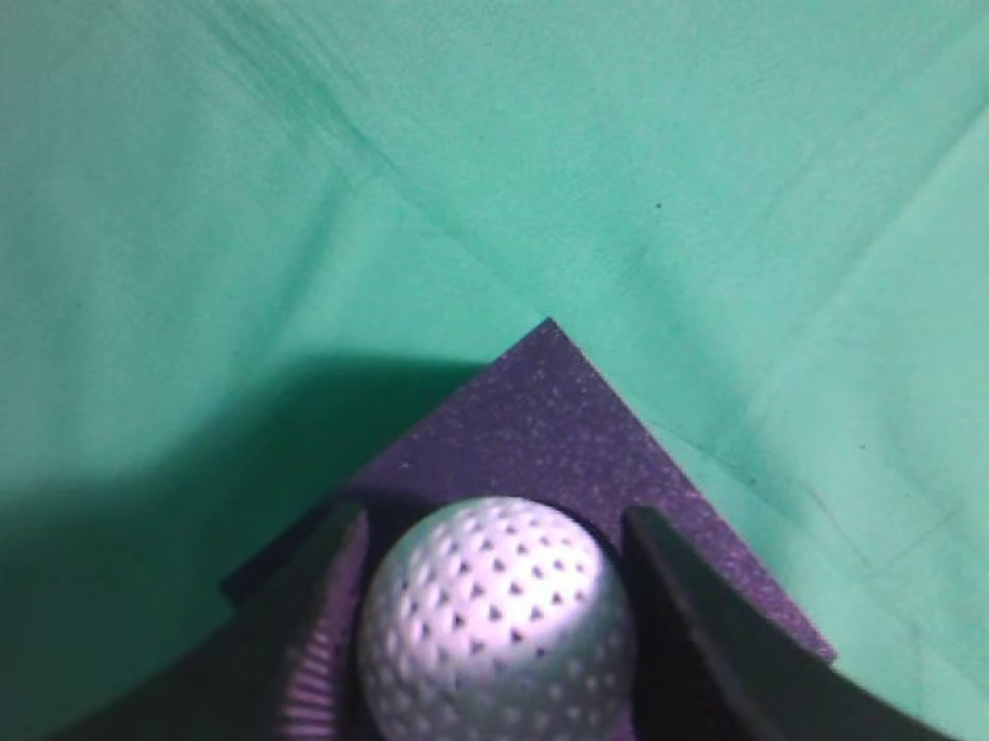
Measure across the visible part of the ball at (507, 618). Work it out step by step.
Real size ~ 3.7 cm
Opposite edges: (360, 618), (629, 618)
Size in the image = 629 - 360 = 269 px
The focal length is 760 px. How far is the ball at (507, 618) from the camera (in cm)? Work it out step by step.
Distance from the camera = focal length * real size / size in the image = 760 * 3.7 / 269 = 10.5 cm
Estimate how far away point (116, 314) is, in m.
0.248
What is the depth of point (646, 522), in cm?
10.8
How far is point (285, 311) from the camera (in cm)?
24.5
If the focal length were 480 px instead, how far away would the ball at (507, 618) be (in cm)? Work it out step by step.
Distance from the camera = focal length * real size / size in the image = 480 * 3.7 / 269 = 6.6 cm
